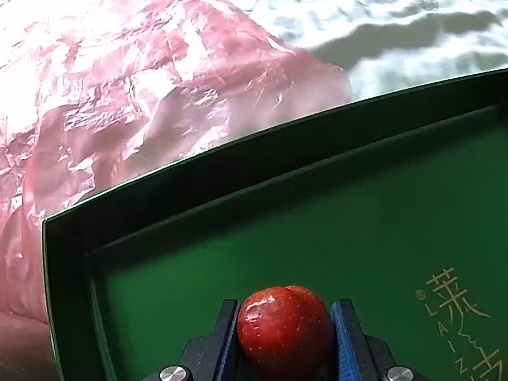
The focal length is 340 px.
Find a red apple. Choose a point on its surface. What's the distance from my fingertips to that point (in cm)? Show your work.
Where the fingertips would meet: pixel (282, 310), depth ≈ 13.1 cm
Red apple: pixel (286, 329), depth ≈ 9.7 cm
Forward = object depth - fingertip depth = 9.7 - 13.1 = -3.4 cm
Right of the fingertips ≈ 0.1 cm
Down from the fingertips ≈ -0.3 cm
Distance = sqrt(forward^2 + right^2 + down^2) = sqrt((-3.4)^2 + 0.1^2 + (-0.3)^2) = 3.4 cm
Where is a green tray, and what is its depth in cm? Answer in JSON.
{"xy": [410, 204], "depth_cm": 15.4}
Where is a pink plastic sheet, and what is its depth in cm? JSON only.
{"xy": [109, 93], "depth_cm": 17.6}
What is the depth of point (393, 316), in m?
0.129
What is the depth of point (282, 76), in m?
0.178
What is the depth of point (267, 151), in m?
0.146
